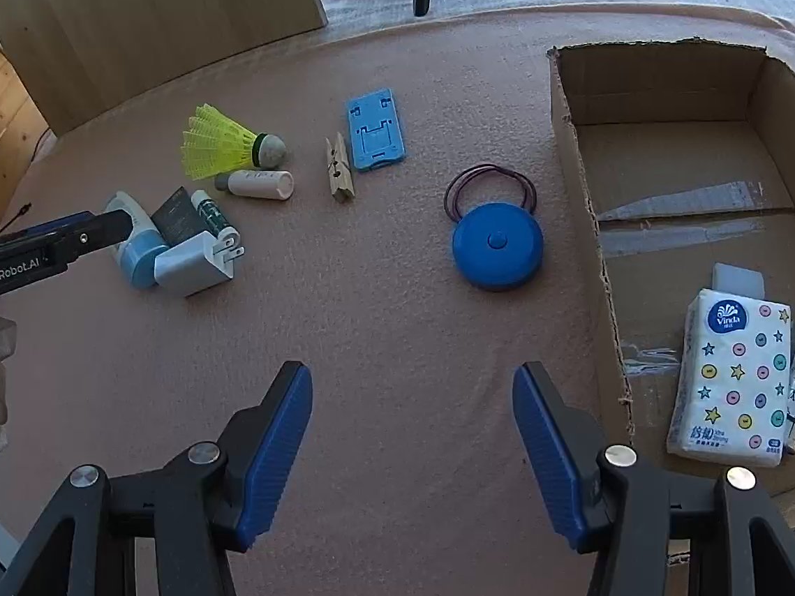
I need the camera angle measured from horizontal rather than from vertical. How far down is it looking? 61 degrees
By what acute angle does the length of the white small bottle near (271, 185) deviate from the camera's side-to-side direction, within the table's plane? 15 degrees
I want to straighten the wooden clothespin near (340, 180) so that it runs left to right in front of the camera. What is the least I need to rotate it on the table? 80 degrees
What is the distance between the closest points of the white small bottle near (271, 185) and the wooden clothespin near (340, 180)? 30 mm
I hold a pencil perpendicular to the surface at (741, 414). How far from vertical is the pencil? 2 degrees
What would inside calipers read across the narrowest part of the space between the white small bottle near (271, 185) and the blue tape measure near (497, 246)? 120 mm
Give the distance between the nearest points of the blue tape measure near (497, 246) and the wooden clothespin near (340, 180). 70 mm
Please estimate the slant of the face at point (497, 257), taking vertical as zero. 84 degrees
